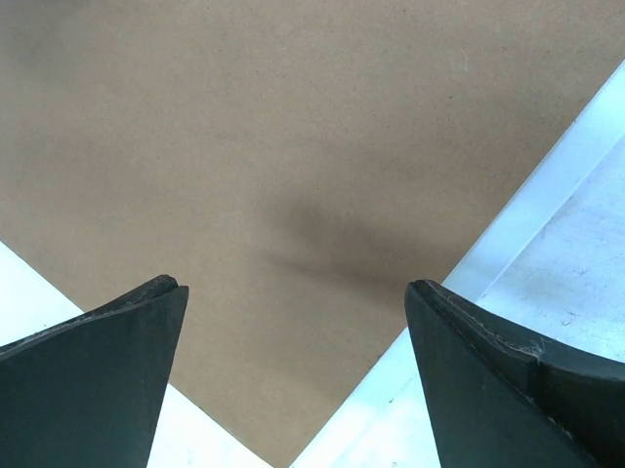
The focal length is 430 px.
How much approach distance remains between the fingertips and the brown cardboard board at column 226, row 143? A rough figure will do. 7 cm
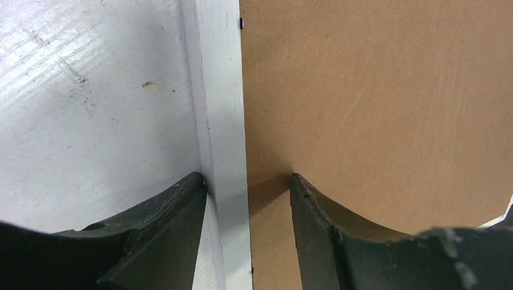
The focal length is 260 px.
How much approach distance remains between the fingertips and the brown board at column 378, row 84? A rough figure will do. 5 cm
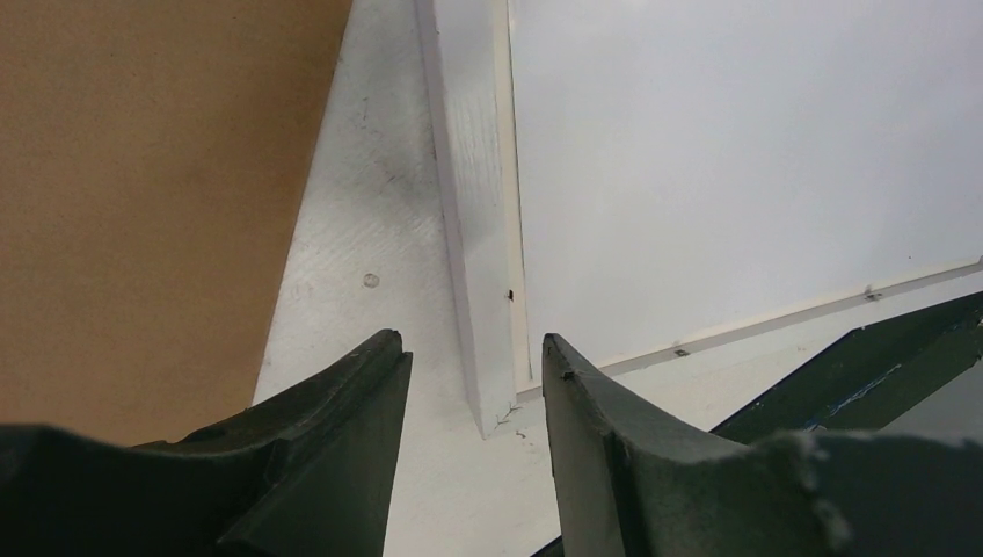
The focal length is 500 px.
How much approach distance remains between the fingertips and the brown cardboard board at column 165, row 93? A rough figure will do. 6 cm
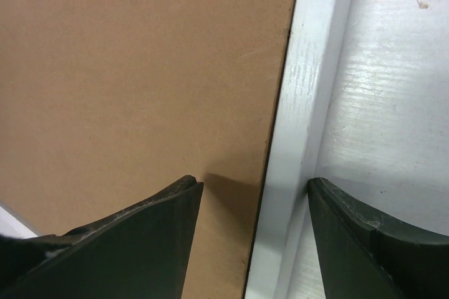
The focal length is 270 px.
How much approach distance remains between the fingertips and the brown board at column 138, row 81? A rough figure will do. 7 cm
